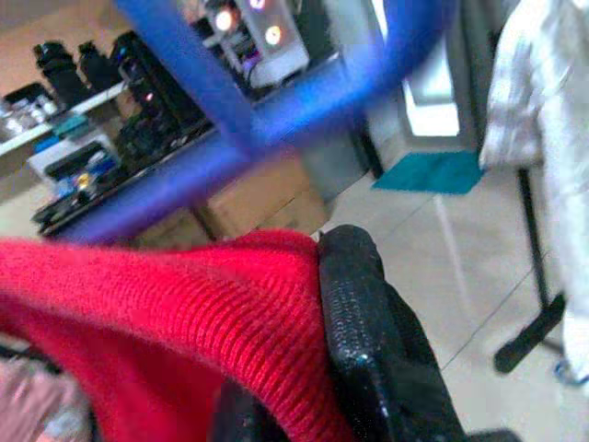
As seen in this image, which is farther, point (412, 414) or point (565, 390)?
point (565, 390)

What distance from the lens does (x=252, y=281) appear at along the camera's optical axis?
0.065 meters

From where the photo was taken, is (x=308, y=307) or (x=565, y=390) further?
(x=565, y=390)

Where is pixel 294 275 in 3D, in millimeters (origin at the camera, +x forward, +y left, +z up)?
(69, 0, -11)

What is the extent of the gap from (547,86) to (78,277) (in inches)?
22.62

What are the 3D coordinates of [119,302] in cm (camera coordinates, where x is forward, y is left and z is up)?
(6.4, 3.0, -1.5)

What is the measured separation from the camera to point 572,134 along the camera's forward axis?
51.2cm

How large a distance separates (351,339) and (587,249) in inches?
25.15

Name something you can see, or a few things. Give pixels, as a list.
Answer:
- blue hanger (230, 102)

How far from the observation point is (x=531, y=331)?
90.9 centimetres

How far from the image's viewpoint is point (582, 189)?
0.530 metres

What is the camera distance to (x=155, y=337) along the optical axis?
0.060m

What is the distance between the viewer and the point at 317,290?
2.69 inches

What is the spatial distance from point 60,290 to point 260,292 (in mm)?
40

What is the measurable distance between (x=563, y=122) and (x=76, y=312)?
23.62 inches

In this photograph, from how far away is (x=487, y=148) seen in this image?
0.596 m

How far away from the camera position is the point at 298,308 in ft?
0.204

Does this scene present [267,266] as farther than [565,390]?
No
